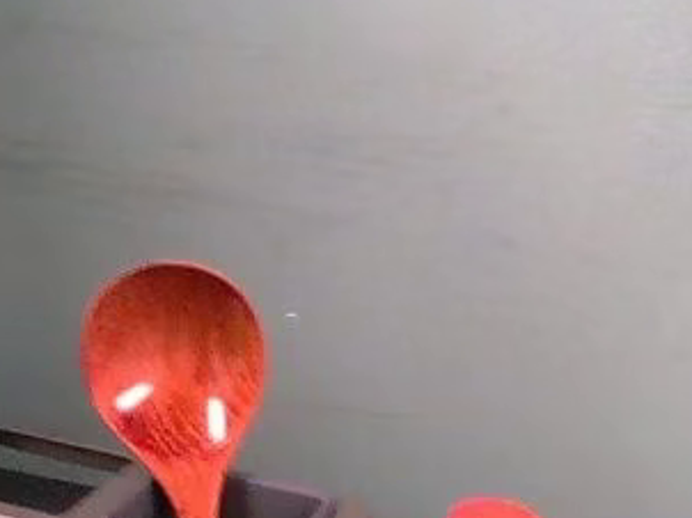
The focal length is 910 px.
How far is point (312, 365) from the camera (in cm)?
88.6
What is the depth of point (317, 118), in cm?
80.8
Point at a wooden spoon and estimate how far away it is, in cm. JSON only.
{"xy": [170, 331], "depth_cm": 30.2}
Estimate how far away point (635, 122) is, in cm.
74.1
